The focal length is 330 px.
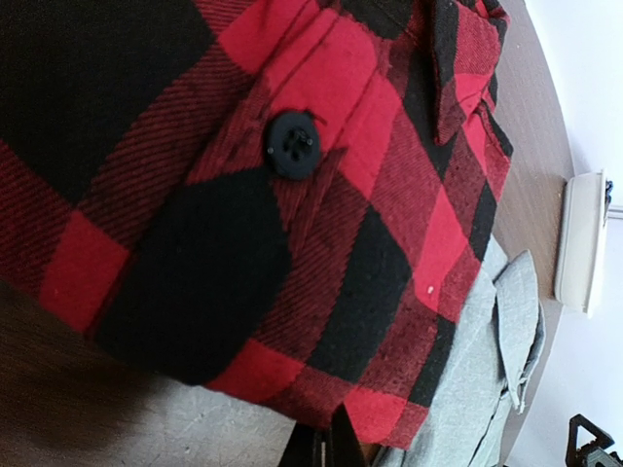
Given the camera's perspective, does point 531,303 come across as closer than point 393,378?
No

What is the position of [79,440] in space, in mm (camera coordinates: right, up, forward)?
(-77, -63, 72)

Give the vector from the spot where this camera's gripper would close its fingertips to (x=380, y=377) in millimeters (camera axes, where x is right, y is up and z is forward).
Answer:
(19, 9, 7)

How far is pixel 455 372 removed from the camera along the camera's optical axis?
172 mm

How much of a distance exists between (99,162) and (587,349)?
0.906 m

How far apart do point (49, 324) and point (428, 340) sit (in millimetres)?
128

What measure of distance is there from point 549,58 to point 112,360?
645 millimetres

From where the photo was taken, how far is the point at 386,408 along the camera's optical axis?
0.339 ft

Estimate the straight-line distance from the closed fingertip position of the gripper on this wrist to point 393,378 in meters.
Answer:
0.028

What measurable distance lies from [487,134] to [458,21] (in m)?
0.072

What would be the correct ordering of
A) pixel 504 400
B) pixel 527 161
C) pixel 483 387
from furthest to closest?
pixel 527 161 → pixel 504 400 → pixel 483 387

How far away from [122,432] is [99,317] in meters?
0.064

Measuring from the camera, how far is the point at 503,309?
0.199m

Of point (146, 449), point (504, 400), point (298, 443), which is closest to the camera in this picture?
point (298, 443)

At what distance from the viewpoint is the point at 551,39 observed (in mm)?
360

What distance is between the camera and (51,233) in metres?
0.042

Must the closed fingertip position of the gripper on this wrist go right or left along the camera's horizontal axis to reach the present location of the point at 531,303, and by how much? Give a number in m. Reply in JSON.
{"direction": "right", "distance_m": 0.156}

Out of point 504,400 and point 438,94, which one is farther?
point 504,400

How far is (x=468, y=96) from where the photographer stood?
0.394ft

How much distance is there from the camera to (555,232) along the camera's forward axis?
43.6cm

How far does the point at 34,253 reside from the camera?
42 mm

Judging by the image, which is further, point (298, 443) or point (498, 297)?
point (498, 297)

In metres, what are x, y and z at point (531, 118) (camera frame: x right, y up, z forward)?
(0.246, 0.145, 0.306)

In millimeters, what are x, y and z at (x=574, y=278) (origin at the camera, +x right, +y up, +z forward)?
(426, -59, 431)

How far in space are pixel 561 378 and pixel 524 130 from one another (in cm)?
65.1

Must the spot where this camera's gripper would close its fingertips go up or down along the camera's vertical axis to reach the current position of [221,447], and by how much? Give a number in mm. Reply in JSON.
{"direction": "down", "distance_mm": 26}

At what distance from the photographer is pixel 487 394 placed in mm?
200
